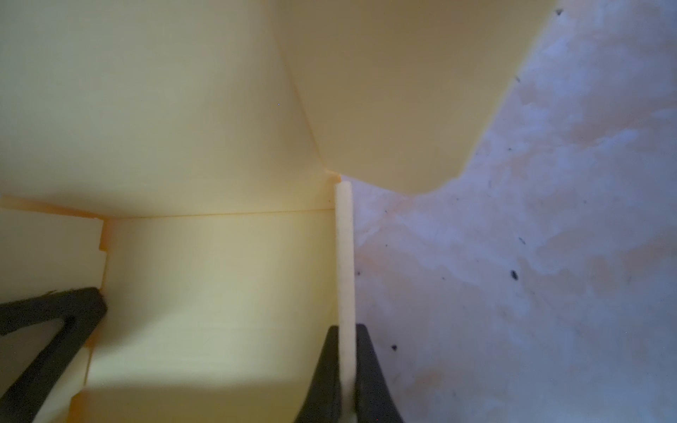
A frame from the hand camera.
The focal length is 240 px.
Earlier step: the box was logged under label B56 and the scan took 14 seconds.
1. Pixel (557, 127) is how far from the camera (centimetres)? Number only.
11
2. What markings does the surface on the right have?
It has a mottled, cloudy pattern with scattered dark specks.
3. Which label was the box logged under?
The box was logged under label B56.
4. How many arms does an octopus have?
An octopus has eight arms.
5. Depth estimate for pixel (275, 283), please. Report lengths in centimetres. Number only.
12
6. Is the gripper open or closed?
The dark jaws at the bottom centre look closed around a thin, pale edge.
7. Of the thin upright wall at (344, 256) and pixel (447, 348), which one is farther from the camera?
pixel (447, 348)
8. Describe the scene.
A pale yellow, box-like object with upright sides fills the left and top of the view, beside a mottled pinkish-white surface with dark specks. Dark jaws at the bottom meet at a thin, pale edge, and another black bent piece shows at the left.
